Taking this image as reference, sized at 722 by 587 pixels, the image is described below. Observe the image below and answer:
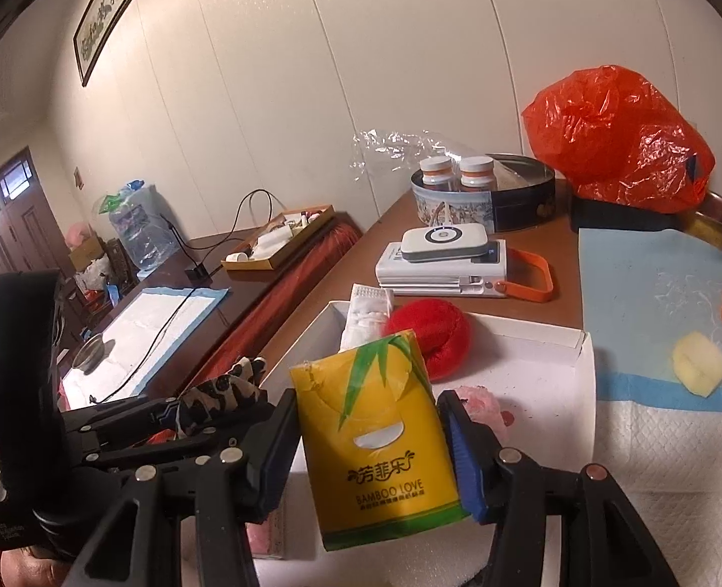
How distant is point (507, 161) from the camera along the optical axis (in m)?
0.528

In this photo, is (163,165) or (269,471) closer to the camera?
(269,471)

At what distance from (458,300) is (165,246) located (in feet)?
4.842

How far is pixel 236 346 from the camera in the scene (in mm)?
534

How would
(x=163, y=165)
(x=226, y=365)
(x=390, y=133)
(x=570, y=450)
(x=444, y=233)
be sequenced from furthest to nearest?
(x=163, y=165), (x=390, y=133), (x=226, y=365), (x=444, y=233), (x=570, y=450)

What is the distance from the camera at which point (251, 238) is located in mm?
872

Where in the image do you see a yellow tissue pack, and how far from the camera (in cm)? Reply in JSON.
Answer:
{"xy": [377, 442], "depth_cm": 9.4}

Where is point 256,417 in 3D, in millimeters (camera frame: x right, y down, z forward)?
(-57, 66, 151)

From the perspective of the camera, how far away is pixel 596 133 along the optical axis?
0.281m

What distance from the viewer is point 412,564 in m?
0.134

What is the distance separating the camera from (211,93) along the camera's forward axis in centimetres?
78.0

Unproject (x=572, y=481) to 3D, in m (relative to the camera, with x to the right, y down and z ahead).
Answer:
(0.060, 0.052, 0.059)

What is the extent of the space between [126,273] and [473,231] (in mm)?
2547

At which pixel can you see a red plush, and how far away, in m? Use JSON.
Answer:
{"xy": [430, 335], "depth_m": 0.225}

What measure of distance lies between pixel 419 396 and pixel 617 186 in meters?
0.454

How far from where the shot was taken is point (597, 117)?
0.890 ft

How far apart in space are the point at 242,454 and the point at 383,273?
0.955 feet

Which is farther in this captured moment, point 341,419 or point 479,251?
point 479,251

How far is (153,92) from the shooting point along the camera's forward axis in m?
0.858
